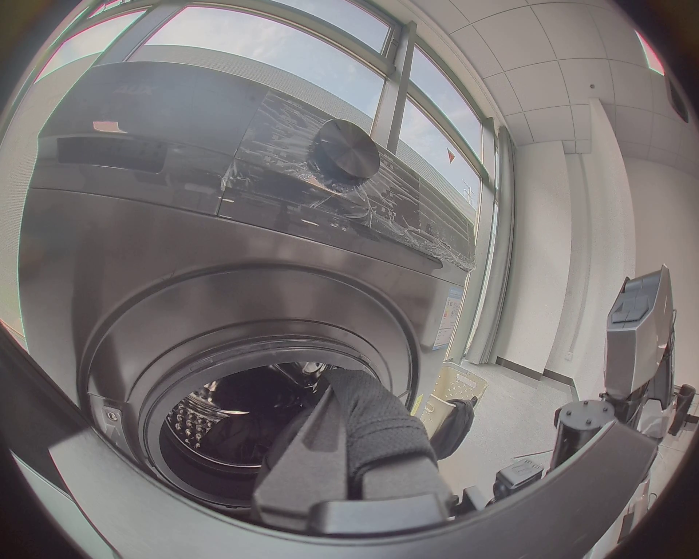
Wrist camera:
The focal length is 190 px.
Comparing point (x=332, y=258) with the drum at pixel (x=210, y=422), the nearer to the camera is point (x=332, y=258).
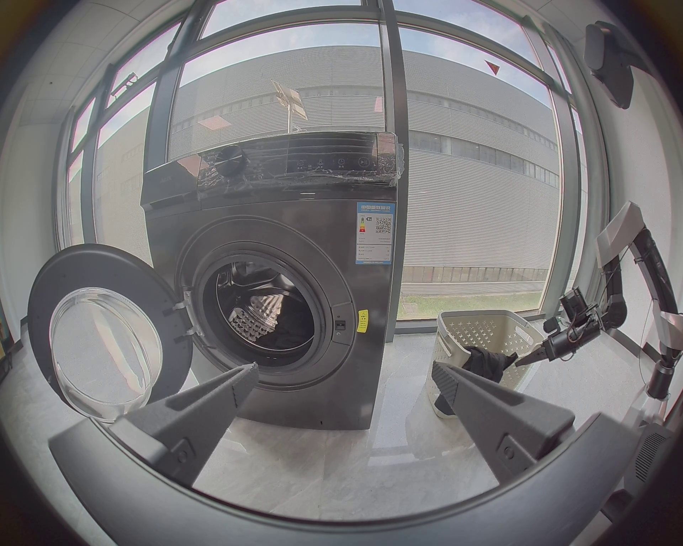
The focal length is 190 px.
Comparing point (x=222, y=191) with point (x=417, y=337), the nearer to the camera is point (x=222, y=191).
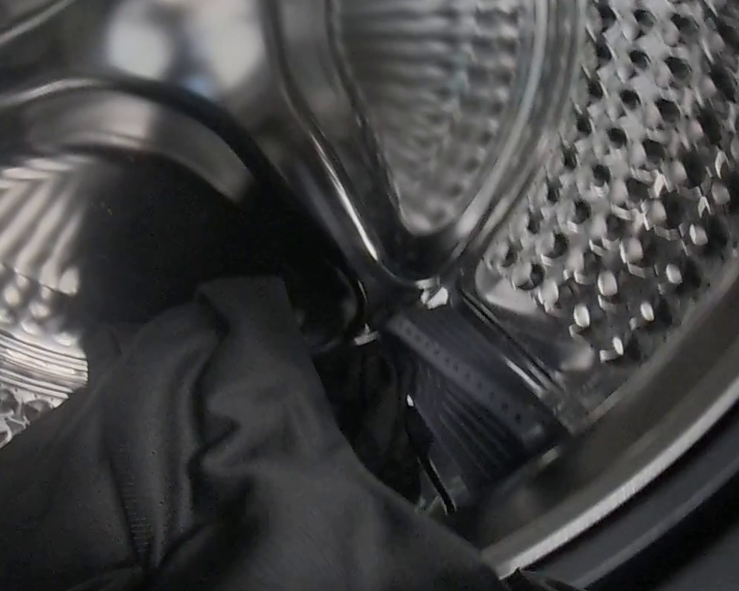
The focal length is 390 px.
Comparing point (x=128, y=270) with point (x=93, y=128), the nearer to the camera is point (x=93, y=128).
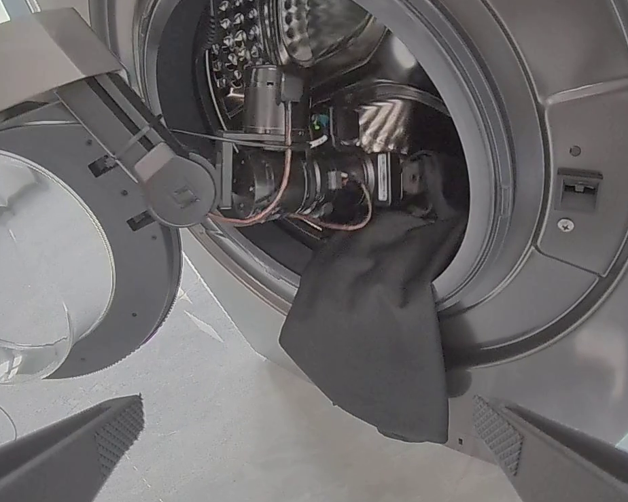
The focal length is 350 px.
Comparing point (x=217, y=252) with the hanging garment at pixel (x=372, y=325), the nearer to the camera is the hanging garment at pixel (x=372, y=325).
